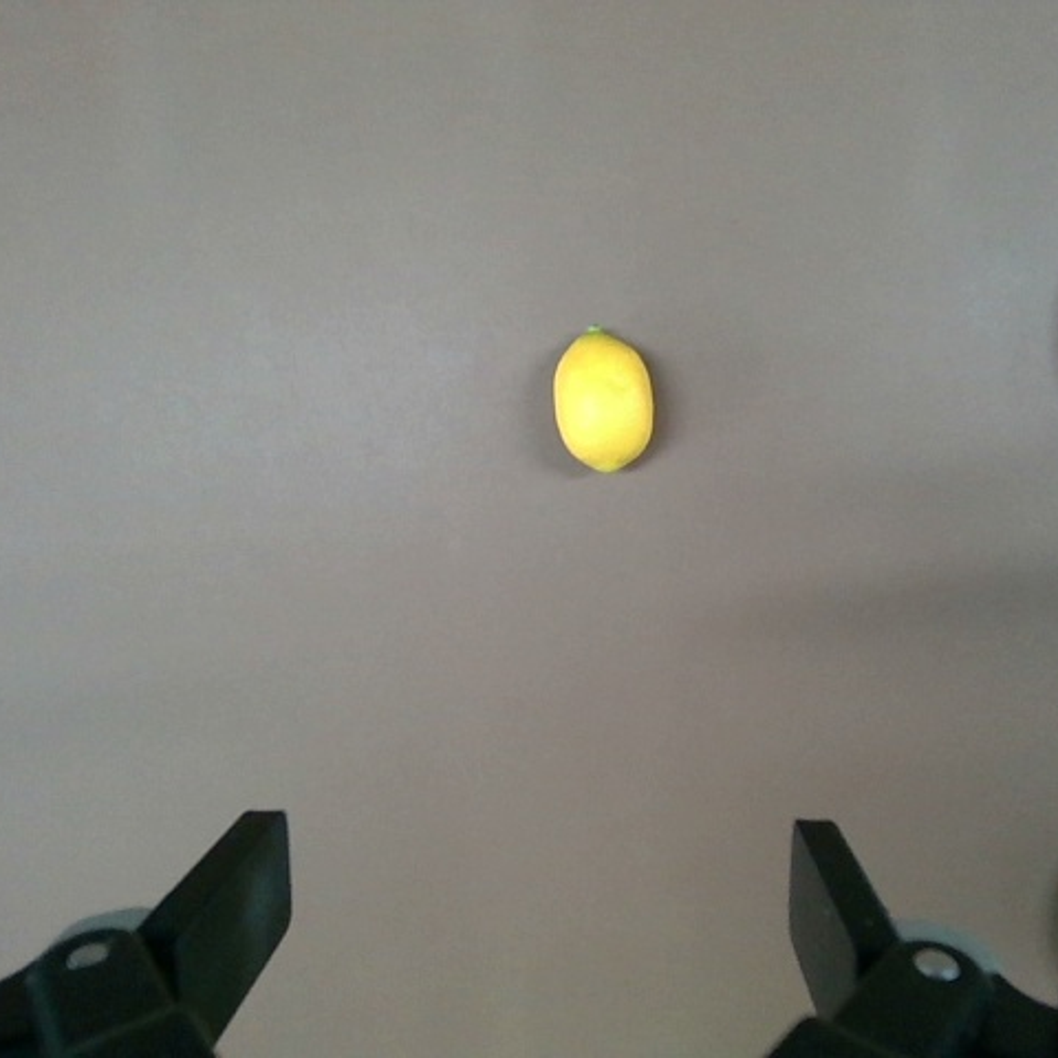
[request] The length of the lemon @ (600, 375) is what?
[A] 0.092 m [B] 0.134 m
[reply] [A]
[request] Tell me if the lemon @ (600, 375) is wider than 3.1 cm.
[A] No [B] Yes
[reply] [B]
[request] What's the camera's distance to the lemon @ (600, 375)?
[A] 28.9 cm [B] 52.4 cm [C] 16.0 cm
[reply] [B]
